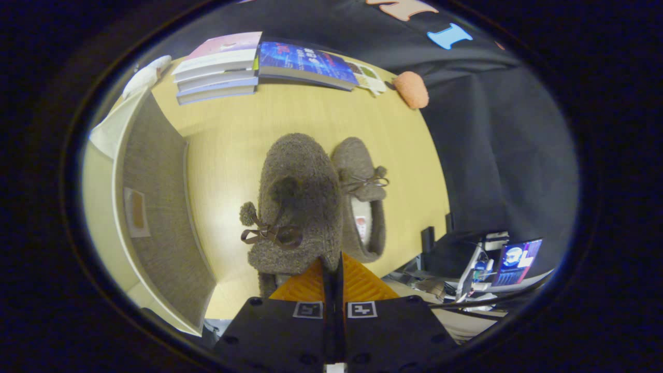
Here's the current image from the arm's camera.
the wooden table @ x=311, y=119 to the fuzzy brown slipper @ x=300, y=202 dist	10.5 in
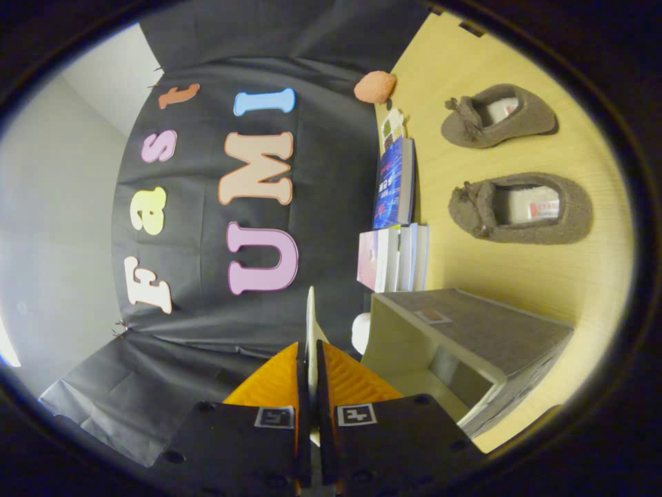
pixel x=341, y=208 to pixel x=145, y=284 dist	39.3 in
